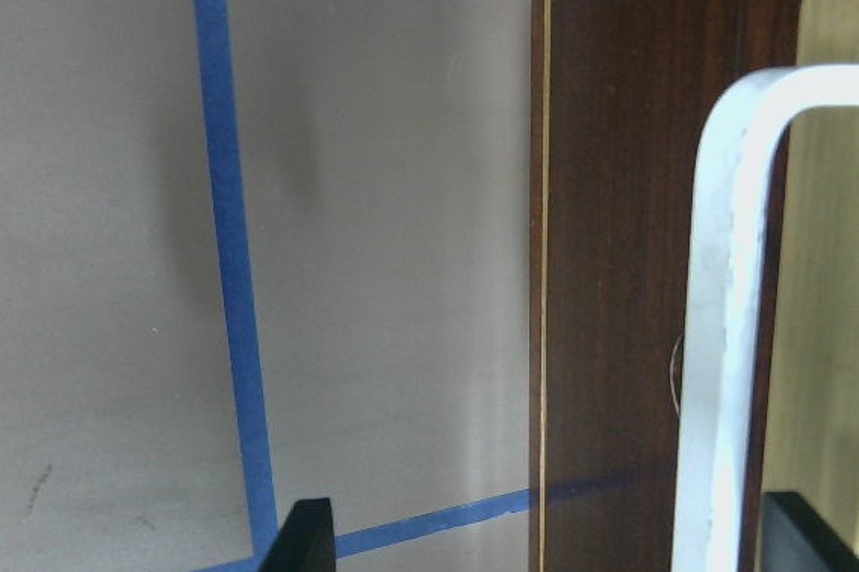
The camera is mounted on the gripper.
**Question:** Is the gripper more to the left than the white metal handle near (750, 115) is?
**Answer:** Yep

